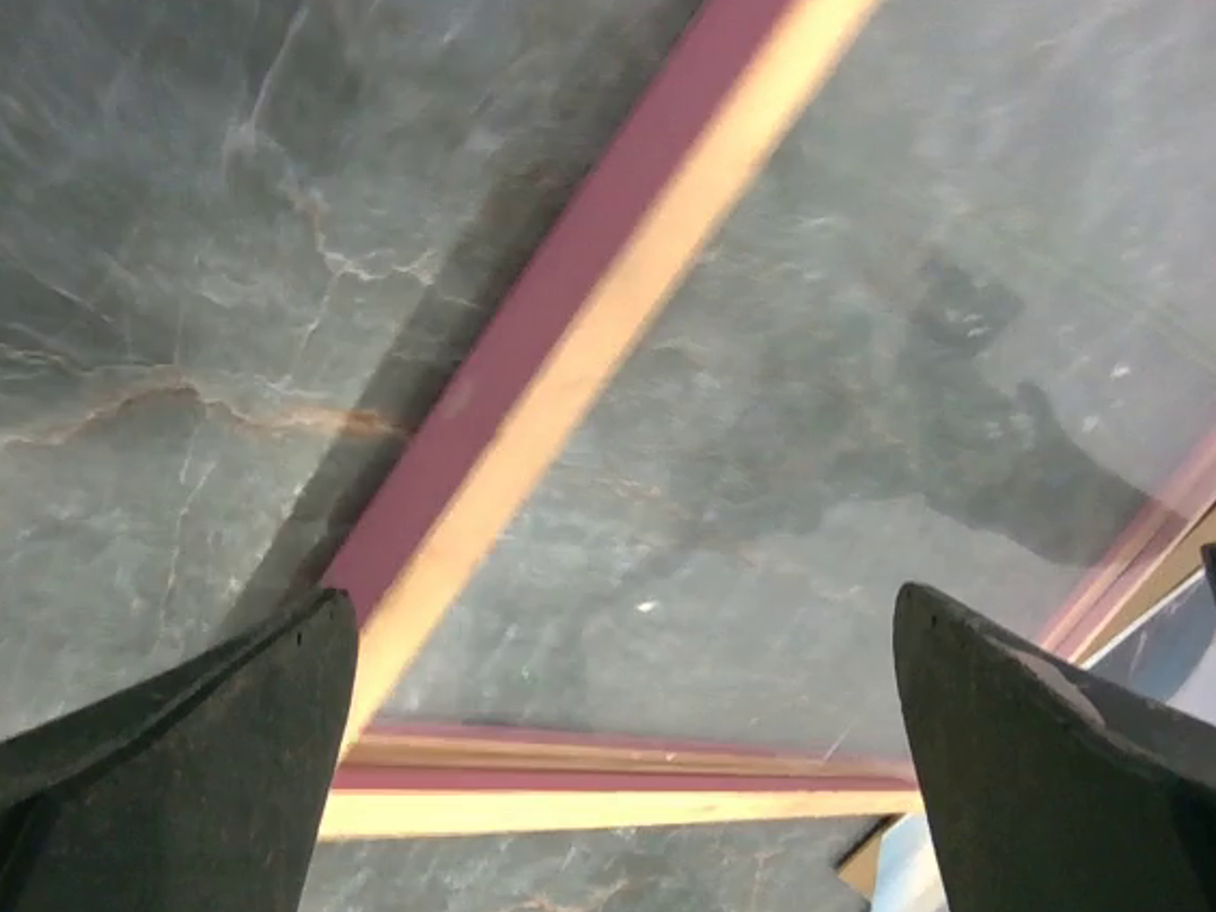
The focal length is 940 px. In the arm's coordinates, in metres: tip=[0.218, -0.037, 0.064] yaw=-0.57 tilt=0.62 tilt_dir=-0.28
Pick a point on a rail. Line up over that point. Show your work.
Rail: pixel (565, 378)
Where the gripper would land: (466, 439)
Error right in the picture ≈ 0.022 m
Error up in the picture ≈ 0.007 m
Picture right, in the arm's axes = (cos(yaw), sin(yaw)) = (cos(-0.57), sin(-0.57)) = (0.842, -0.540)
Picture up, in the arm's axes = (-sin(yaw), cos(yaw)) = (0.540, 0.842)
Move = error right * picture right + error up * picture up = 0.022 * (0.842, -0.540) + 0.007 * (0.540, 0.842) = (0.022, -0.006) m
Target = tip + move = (0.218, -0.037) + (0.022, -0.006) = (0.240, -0.043) m
Length of the move = sqrt(0.022^2 + (-0.006)^2) = 0.023 m
Lined up before moving (within 0.02 m)? 0.023 >= 0.02, so no
